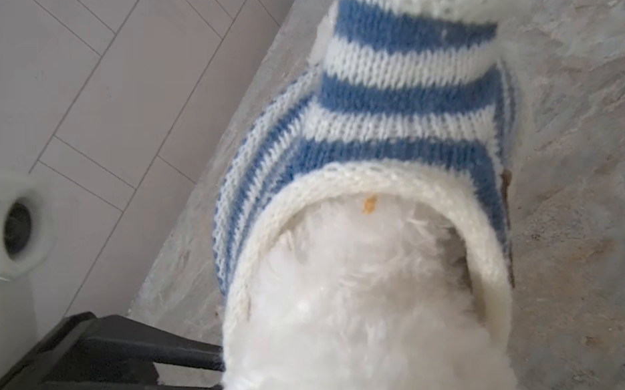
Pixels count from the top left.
A string stretched from the point at (604,79) to the point at (451,162) would measure 329 mm.
The camera's distance to the point at (558,342) comes out to 268 mm.
As for the point at (604,79) and the point at (267,47), the farther away is the point at (267,47).
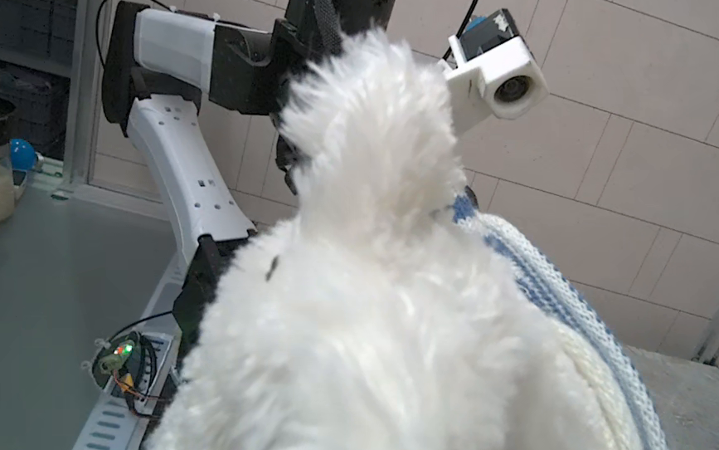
A string stretched from the point at (695,50) to the point at (697,2) would measure 61 mm.
The camera's distance to the point at (709,320) comes out to 923 mm.
As for the point at (710,428) and the point at (143,366), the farther away is the point at (710,428).
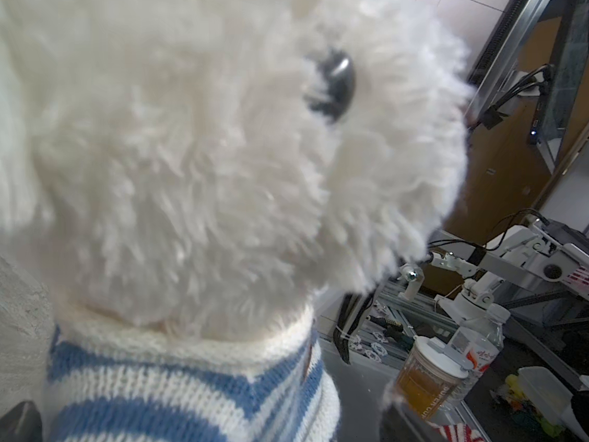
A string stretched from the point at (443,214) to the point at (490,16) would measure 733 mm.
The camera's distance to the point at (443,214) comes out to 90 mm.
As for the point at (525,51) and the point at (361,84), the farther away is the point at (525,51).
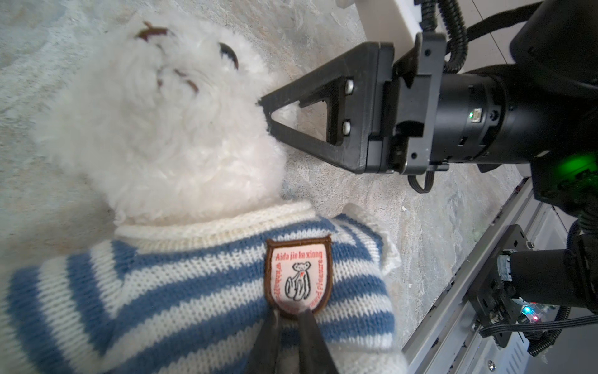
A string stretched from the point at (463,250) to the point at (152,329) would measure 366 mm.
The camera's distance to the point at (351,106) comes out to 126 mm.
As for the point at (152,329) and the point at (477,130), the farther away is the point at (477,130).
